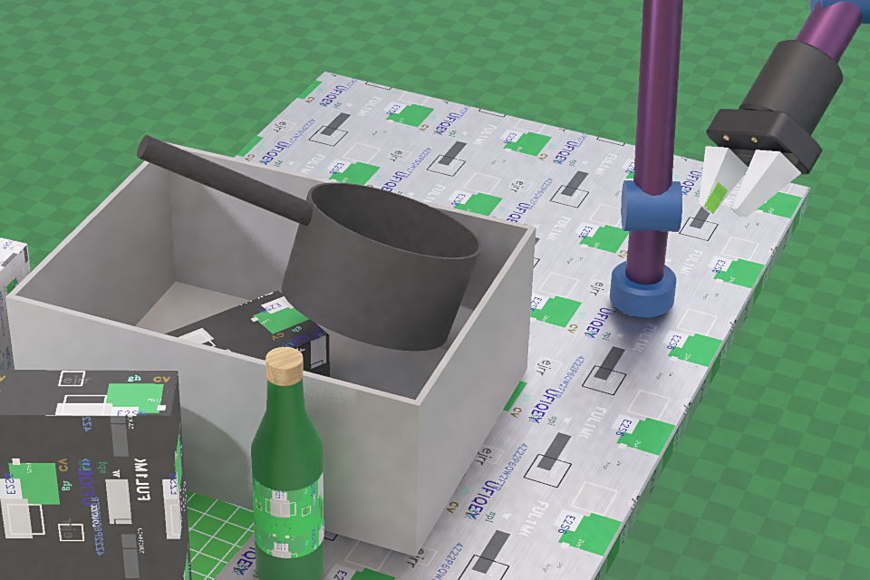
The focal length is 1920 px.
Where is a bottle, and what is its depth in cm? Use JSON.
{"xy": [287, 478], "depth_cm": 158.7}
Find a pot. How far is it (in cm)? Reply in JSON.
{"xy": [350, 263], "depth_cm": 171.7}
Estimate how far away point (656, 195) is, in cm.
194.2
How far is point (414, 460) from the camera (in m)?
1.639
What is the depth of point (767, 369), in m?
3.117
